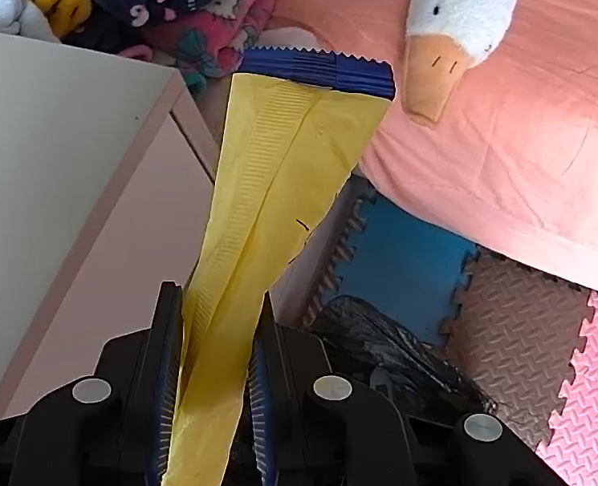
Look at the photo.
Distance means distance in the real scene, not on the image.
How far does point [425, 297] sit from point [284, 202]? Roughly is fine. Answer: 36 inches
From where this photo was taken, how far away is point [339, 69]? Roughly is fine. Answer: 4 inches
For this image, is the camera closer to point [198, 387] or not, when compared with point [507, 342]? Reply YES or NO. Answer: YES
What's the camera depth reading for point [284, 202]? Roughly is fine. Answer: 4 inches
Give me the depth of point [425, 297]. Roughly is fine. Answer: 38 inches
